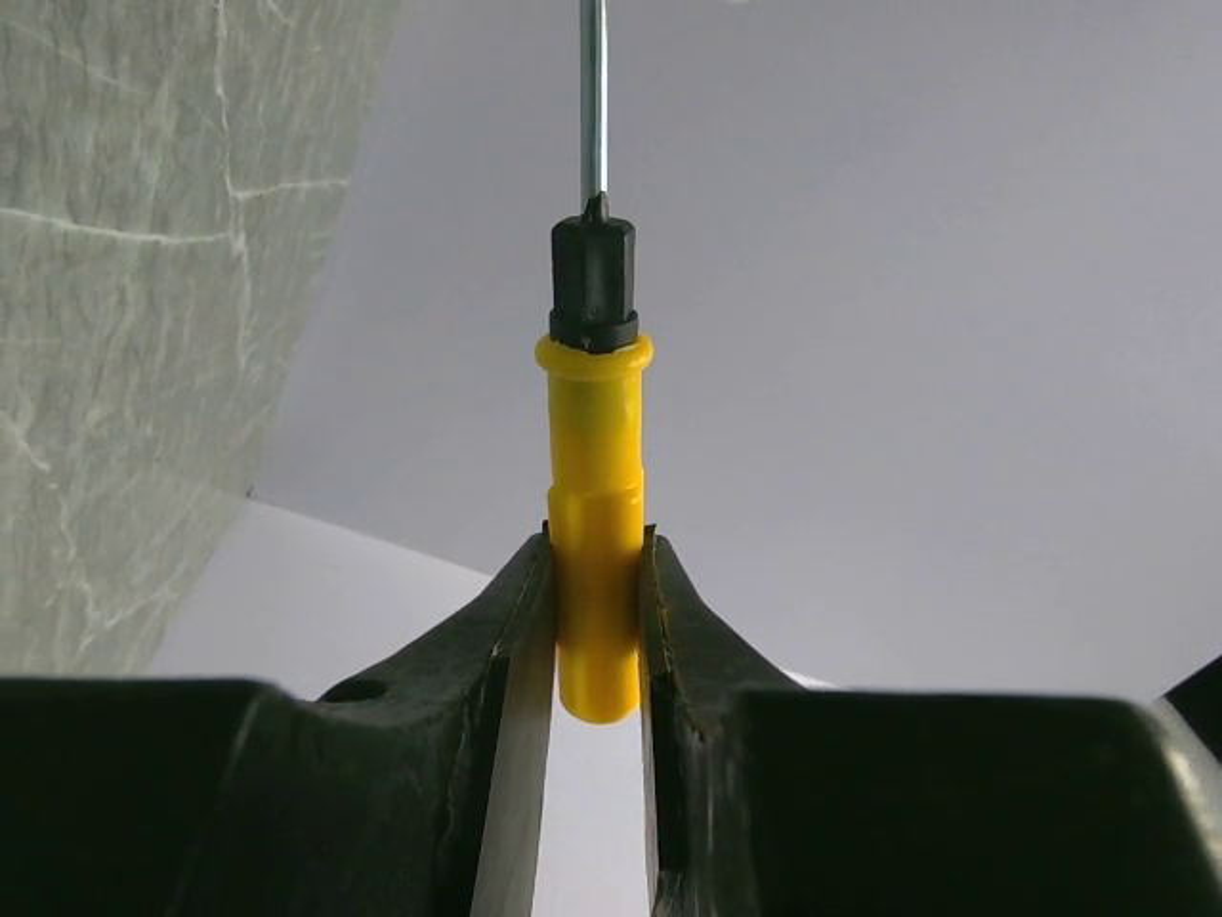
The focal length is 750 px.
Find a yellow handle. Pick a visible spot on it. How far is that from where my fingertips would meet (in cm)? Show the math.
Where the fingertips would meet: at (599, 547), depth: about 14.9 cm
Yellow handle: at (596, 497), depth: about 12.7 cm
Ahead = object depth - fingertip depth = 12.7 - 14.9 = -2.2 cm
Right of the fingertips: about 0.0 cm
Down from the fingertips: about -1.1 cm
Total distance = sqrt(ahead^2 + right^2 + down^2) = sqrt((-2.2)^2 + 0.0^2 + (-1.1)^2) = 2.5 cm
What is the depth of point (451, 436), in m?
0.780
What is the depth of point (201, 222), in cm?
30.9
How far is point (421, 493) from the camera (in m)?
0.814
